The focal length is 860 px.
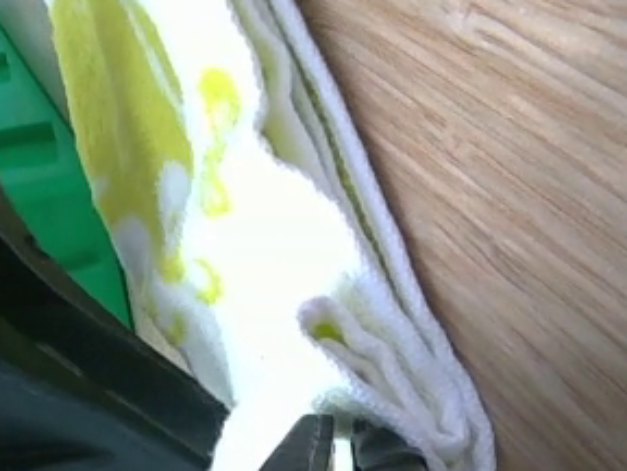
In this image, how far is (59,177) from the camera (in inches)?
14.87

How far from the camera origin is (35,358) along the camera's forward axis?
200 mm

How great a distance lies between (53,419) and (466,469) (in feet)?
0.372

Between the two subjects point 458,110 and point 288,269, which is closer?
point 458,110

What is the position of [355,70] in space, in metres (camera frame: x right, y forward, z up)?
(0.007, 0.146, 0.027)

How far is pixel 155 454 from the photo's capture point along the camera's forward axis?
0.673 ft

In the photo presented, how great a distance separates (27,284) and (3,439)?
4.4cm

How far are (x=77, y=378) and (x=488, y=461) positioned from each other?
11.5 centimetres

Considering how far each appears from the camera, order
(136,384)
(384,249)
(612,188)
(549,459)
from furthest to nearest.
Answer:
(136,384), (384,249), (549,459), (612,188)

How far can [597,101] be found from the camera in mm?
94

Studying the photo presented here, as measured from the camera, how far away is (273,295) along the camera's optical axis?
159mm

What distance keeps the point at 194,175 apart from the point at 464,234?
0.247ft

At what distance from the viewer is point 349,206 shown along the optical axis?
0.143 metres

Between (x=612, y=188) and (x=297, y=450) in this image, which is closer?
(x=612, y=188)

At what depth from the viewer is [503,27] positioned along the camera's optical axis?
0.107 metres

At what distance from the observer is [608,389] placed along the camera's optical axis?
10.3 cm

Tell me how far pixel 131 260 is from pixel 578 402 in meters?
0.153

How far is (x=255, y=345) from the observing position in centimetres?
17.8

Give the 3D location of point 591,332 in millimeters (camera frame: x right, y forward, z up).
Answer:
(35, 104, -12)

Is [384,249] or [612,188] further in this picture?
[384,249]

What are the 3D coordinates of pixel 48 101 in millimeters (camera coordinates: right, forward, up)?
(-136, 458, 68)

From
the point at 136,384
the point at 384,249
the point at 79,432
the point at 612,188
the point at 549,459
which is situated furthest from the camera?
the point at 136,384

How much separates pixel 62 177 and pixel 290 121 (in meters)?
0.252
